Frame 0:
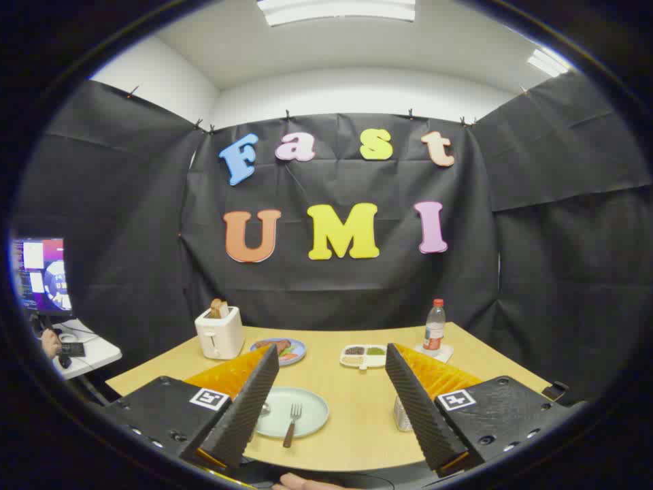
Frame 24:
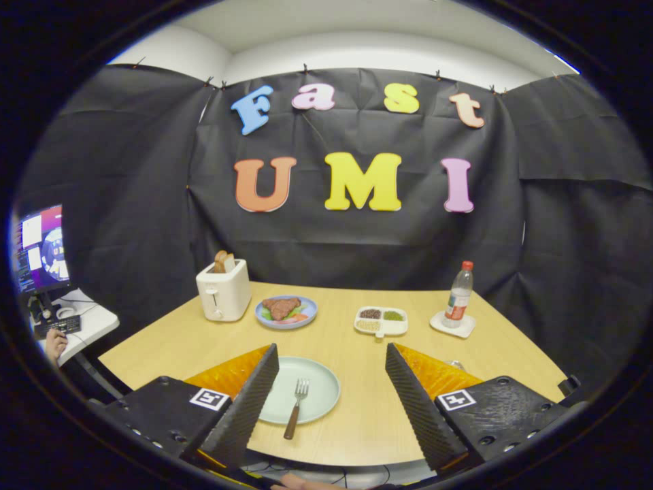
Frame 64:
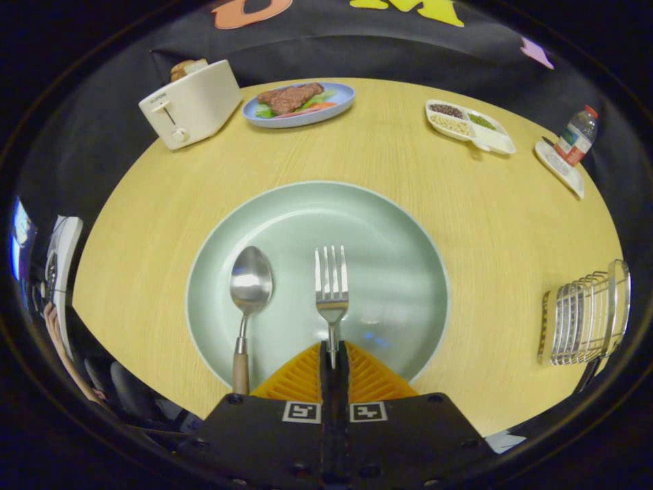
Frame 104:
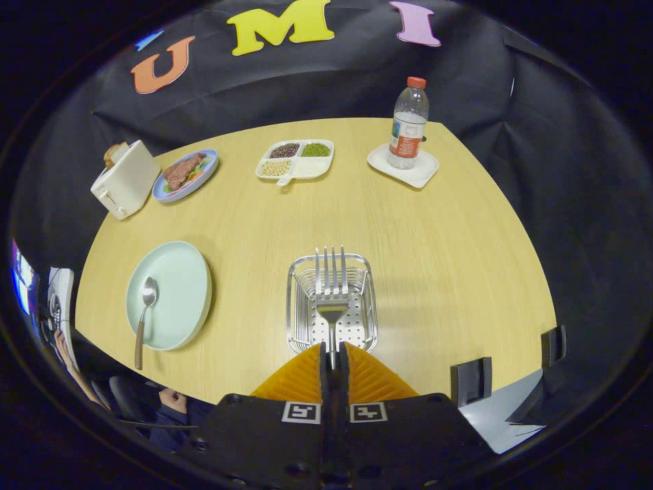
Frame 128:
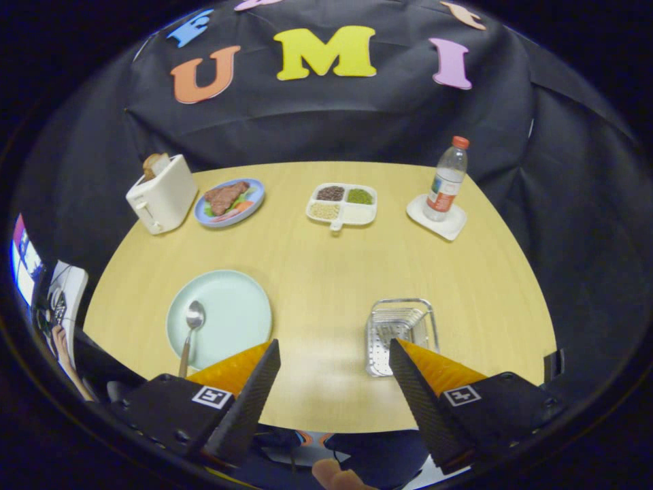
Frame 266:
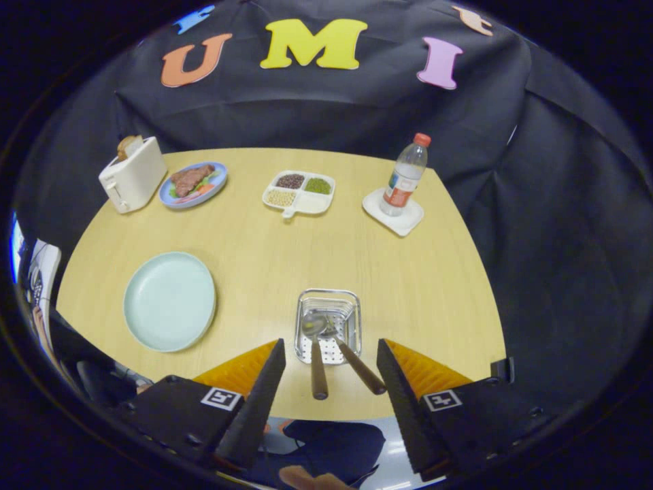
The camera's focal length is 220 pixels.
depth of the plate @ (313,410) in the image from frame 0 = 35.2 centimetres.
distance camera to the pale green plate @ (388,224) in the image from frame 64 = 18.1 centimetres.
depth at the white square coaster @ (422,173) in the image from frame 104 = 38.8 centimetres.
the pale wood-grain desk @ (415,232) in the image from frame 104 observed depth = 32.4 centimetres.
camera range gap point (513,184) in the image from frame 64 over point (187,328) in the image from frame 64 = 5.0 centimetres.
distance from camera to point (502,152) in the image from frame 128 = 59.1 centimetres.
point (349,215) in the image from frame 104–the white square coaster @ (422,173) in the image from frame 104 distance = 19.1 centimetres.
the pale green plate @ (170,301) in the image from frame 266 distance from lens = 30.6 centimetres.
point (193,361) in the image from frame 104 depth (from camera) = 22.7 centimetres.
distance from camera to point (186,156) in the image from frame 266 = 67.2 centimetres.
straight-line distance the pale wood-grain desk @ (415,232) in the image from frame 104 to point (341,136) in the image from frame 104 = 38.1 centimetres.
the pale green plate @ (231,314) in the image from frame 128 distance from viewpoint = 32.6 centimetres.
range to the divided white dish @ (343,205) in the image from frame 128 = 50.4 centimetres.
